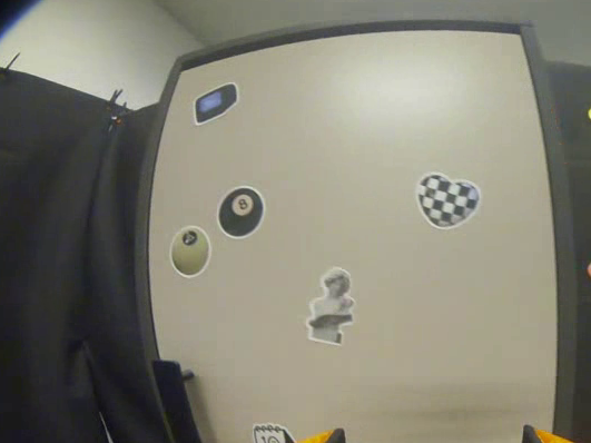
What is the direct line distance between the spot at (374, 360) and the spot at (462, 264)? [centimeters] Roughly is fine. Answer in JSON.
=> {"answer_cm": 11}
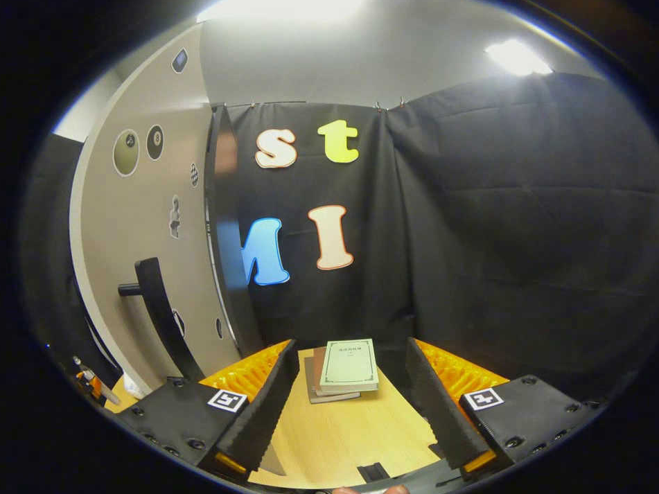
What is the direct line distance between the spot at (205, 230) and the spot at (420, 143)? [centimeters] Roughly is fine. Answer in JSON.
=> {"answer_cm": 95}
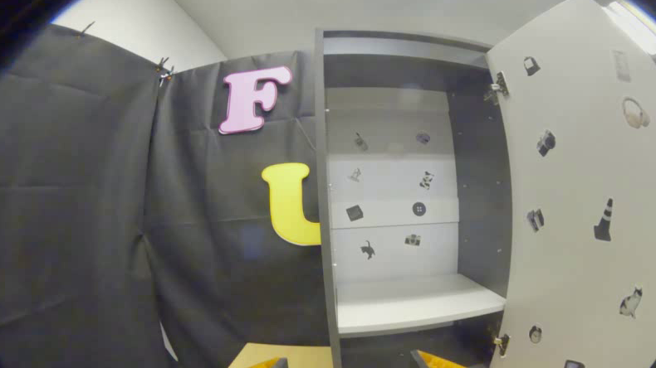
What is the direct line distance between the spot at (164, 190) and the spot at (427, 59)? [centimeters] Roughly is fine. Answer in JSON.
=> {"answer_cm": 102}
